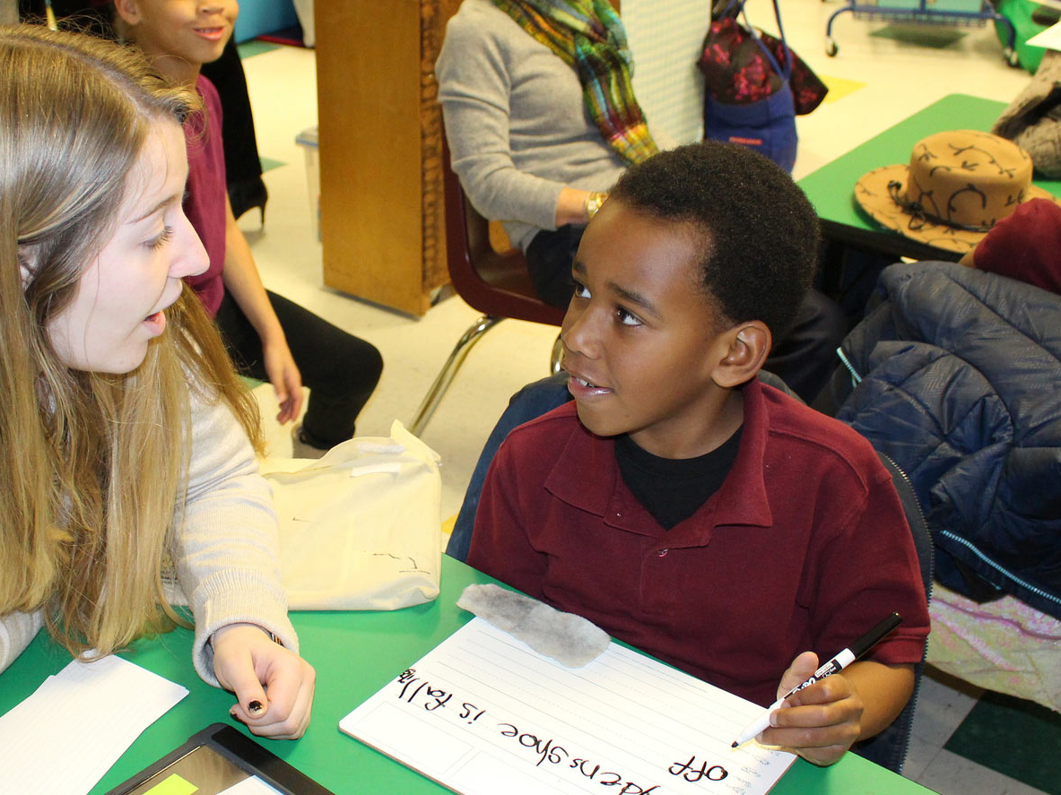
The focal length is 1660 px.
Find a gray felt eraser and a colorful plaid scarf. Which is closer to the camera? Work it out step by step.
Gray felt eraser: pixel (536, 624), depth: about 129.2 cm
Colorful plaid scarf: pixel (587, 56), depth: about 233.3 cm
Depths: 129.2 < 233.3
Closer: gray felt eraser
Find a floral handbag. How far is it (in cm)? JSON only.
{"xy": [754, 81], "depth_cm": 310.7}
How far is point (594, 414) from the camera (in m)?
1.358
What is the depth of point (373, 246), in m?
3.050
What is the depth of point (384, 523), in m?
1.396
